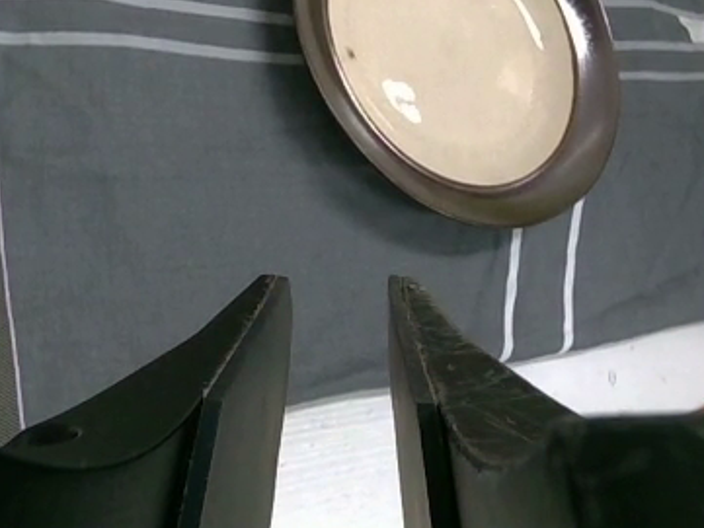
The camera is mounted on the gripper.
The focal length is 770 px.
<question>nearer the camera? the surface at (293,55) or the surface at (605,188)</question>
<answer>the surface at (293,55)</answer>
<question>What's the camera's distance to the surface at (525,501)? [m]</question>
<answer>~0.045 m</answer>
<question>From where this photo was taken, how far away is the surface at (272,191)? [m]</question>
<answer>~0.362 m</answer>
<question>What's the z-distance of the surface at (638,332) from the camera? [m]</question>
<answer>~0.474 m</answer>
